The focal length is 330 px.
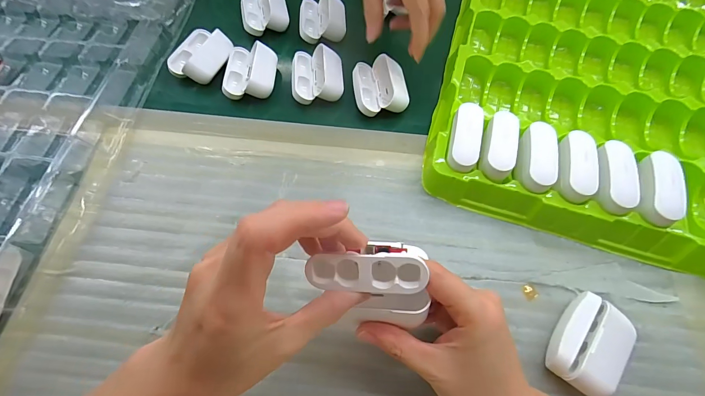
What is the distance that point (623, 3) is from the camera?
0.39m

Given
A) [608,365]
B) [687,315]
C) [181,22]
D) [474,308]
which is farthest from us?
[181,22]

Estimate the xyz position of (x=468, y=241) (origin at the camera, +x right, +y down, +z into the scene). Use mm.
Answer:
(98, 37, 282)

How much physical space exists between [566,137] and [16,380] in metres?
0.46

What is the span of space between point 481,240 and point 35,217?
0.38m

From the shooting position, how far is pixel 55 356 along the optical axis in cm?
24.3

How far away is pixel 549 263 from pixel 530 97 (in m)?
0.18

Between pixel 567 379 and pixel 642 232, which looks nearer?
pixel 567 379

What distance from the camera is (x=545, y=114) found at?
1.102ft

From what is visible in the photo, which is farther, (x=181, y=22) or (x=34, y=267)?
(x=181, y=22)

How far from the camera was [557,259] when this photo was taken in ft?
0.90

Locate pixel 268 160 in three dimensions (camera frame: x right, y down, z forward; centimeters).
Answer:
(-7.9, -3.6, 31.5)

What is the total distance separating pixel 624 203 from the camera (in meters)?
0.26

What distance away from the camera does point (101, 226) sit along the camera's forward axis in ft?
0.95

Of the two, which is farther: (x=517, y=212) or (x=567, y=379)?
(x=517, y=212)

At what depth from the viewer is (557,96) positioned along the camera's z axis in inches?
13.58

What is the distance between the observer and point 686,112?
1.053 feet

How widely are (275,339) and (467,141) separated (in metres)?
0.21

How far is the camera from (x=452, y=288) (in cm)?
18.8

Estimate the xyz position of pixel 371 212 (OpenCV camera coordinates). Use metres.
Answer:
(0.016, 0.012, 0.289)

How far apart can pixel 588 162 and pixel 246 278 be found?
0.912ft

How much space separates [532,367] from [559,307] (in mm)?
52

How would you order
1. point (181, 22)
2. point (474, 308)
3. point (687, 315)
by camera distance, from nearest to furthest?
point (474, 308), point (687, 315), point (181, 22)
